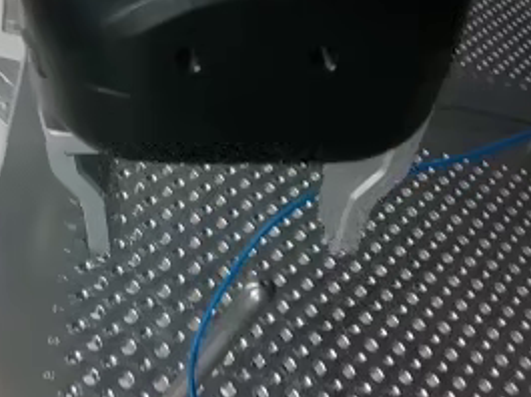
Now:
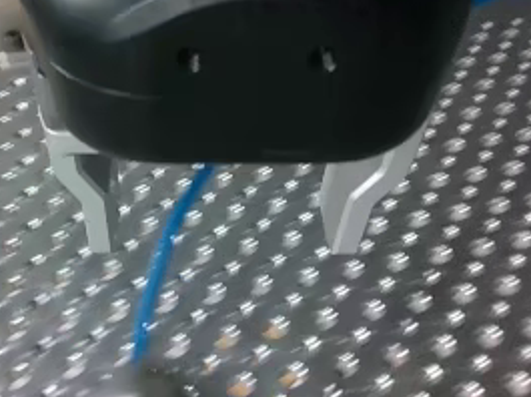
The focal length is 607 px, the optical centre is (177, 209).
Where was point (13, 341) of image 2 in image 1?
[102, 262]
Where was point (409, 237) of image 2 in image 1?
[347, 276]
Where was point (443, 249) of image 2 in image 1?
[365, 290]
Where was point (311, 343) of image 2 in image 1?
[273, 318]
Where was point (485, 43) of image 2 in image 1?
[437, 168]
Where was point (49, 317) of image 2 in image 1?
[125, 255]
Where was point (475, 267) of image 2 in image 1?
[379, 306]
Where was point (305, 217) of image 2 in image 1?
[290, 244]
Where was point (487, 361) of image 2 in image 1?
[368, 359]
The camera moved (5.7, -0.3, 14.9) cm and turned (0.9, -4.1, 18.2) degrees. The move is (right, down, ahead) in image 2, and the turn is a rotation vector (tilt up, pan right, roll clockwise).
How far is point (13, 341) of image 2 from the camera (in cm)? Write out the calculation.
Match in image 1: (102, 262)
Lens distortion: small
With the camera's turn undone = (102, 262) rotated by (-0.9, 4.1, -18.2) degrees = (167, 285)
Parallax in x = 167 - 13 = 154 px
Pixels from centre = 167 - 177 = -10 px
Depth = (focal length × move right - pixels from centre × move ahead) / parallax = (607 × 5.7 - (-10) × 14.9) / 154 = (3459.9 - (-149)) / 154 = 3608.9 / 154 = 23.4 cm
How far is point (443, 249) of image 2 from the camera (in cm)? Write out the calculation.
Match in image 1: (365, 290)
Lens distortion: small
With the camera's turn undone = (365, 290) rotated by (-0.9, 4.1, -18.2) degrees = (431, 230)
Parallax in y = 230 - 249 = -19 px
Pixels from centre = 230 - 209 = 21 px
Depth = (focal length × move down - pixels from centre × move ahead) / parallax = (607 × (-0.3) - 21 × 14.9) / (-19) = (-182.1 - 312.9) / (-19) = -495 / (-19) = 26.1 cm
